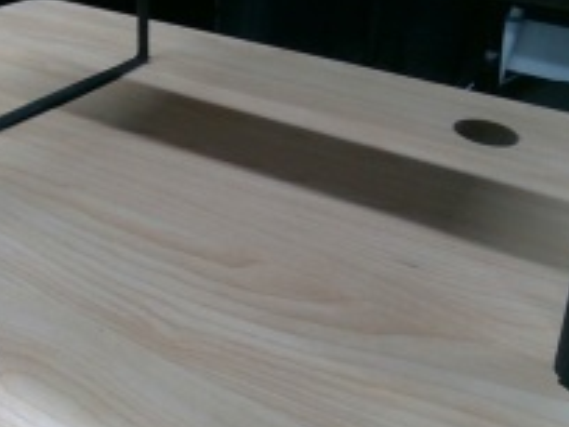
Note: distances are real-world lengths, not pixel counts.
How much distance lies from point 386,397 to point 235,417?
0.195ft

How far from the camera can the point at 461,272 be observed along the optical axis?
1.024 feet

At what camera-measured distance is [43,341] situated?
238 mm

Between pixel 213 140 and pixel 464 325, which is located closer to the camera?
pixel 464 325

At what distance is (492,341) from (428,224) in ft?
0.29

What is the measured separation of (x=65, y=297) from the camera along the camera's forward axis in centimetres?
26.1

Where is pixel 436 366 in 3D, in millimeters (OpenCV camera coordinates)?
(61, 63, 256)

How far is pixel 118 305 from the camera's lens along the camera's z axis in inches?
10.31

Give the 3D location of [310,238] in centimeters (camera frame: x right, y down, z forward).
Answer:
(1.3, 1.3, 32.2)

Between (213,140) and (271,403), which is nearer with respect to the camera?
(271,403)

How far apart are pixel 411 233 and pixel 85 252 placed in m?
0.17

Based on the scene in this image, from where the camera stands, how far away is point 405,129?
447mm

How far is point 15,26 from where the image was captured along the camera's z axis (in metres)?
0.55

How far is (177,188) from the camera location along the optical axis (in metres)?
0.35

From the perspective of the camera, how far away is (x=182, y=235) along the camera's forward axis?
0.31 meters

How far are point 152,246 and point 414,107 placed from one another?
268 millimetres

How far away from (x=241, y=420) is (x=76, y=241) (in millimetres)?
131

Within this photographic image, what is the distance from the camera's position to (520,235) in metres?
0.34

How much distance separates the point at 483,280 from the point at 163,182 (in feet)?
0.59

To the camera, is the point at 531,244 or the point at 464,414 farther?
the point at 531,244

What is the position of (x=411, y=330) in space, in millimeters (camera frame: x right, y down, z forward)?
(54, 51, 272)
